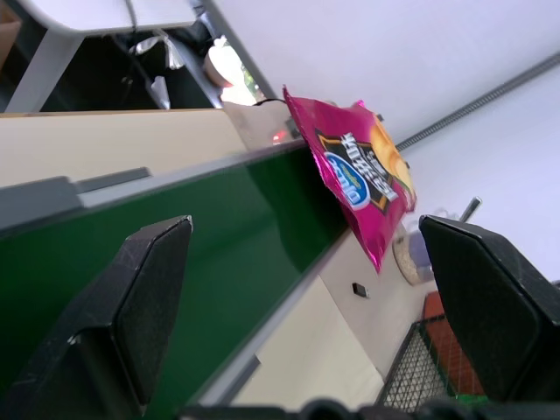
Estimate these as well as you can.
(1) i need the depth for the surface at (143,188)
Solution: 16.4 centimetres.
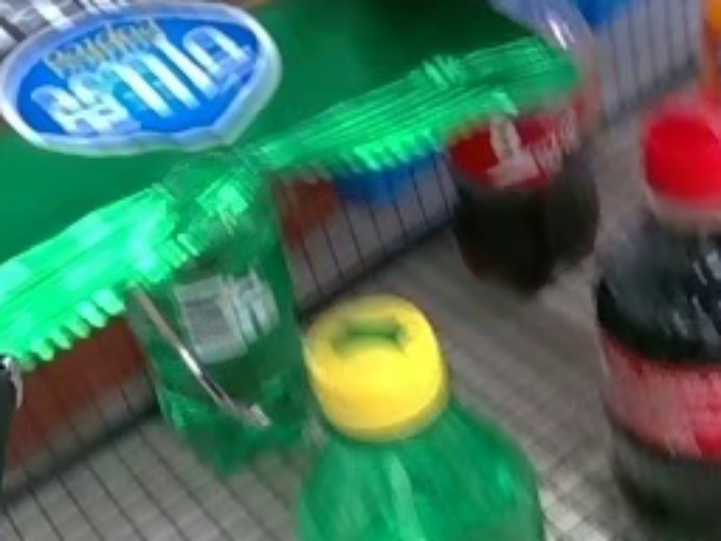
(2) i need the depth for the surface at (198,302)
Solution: 37.6 centimetres.
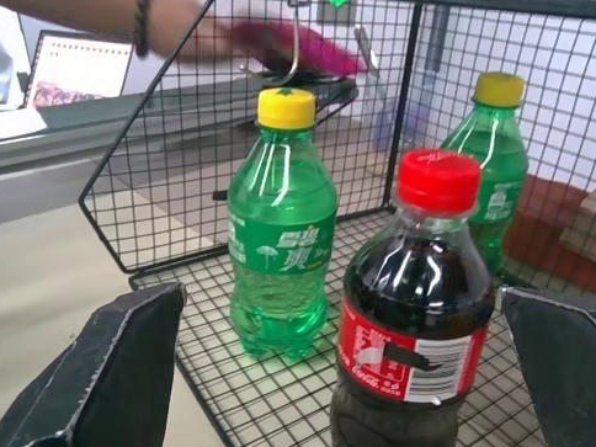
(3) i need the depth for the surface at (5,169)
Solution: 43.7 centimetres.
